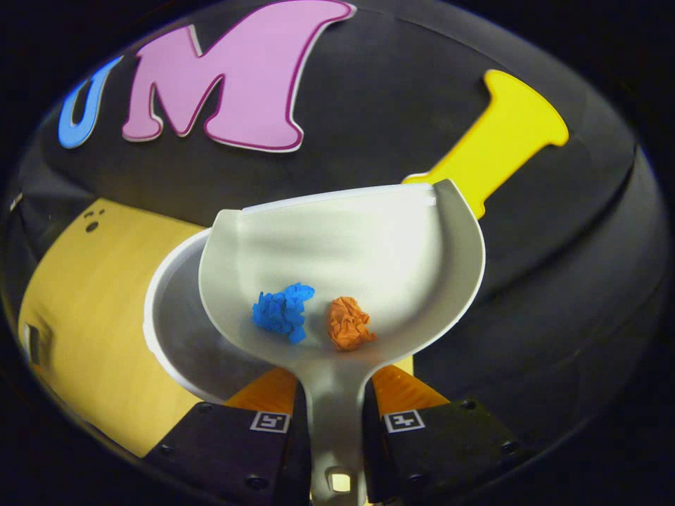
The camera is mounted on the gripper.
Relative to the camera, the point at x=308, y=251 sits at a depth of 18.3cm.
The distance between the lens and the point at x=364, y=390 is 9.4cm.
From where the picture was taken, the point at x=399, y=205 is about 17.7cm away.
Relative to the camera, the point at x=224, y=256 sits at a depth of 17.9cm.
